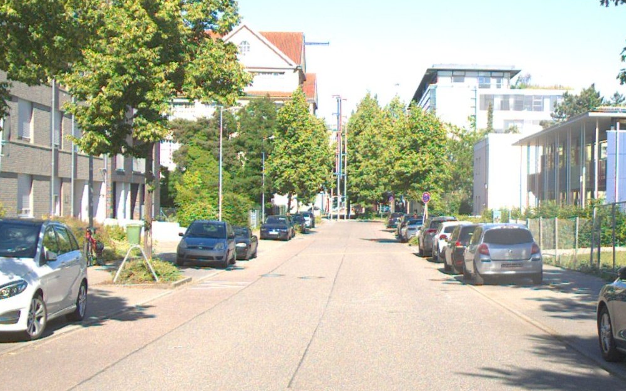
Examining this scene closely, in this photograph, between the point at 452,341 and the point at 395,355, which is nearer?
the point at 395,355

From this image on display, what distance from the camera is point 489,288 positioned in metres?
23.7

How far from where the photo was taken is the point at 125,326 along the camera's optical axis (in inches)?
619

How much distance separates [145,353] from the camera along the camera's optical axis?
40.4 ft

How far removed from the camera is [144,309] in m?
18.9

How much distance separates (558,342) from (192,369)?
5156 millimetres

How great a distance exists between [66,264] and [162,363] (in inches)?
172

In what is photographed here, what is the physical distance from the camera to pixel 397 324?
15548 millimetres

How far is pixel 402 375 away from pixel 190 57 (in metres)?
16.6

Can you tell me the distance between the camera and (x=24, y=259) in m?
14.0

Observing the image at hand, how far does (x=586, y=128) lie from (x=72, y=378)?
5126 centimetres

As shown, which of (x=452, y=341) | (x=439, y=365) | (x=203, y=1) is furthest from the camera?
(x=203, y=1)

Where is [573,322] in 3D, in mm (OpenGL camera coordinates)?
(4094, -1899, -15572)

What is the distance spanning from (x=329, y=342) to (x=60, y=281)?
13.7ft

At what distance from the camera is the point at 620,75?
1780 centimetres

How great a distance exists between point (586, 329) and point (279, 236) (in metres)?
47.9

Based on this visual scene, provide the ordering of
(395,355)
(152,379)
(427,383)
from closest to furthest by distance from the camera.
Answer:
(427,383) < (152,379) < (395,355)

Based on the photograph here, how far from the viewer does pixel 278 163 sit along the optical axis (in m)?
72.1

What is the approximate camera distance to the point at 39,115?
46821 millimetres

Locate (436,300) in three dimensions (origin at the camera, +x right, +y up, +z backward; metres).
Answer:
(2.51, -2.03, -20.33)

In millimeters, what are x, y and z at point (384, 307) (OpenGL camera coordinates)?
(1332, -1981, -18570)

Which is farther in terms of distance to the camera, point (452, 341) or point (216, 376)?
point (452, 341)

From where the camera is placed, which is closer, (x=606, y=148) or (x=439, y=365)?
(x=439, y=365)
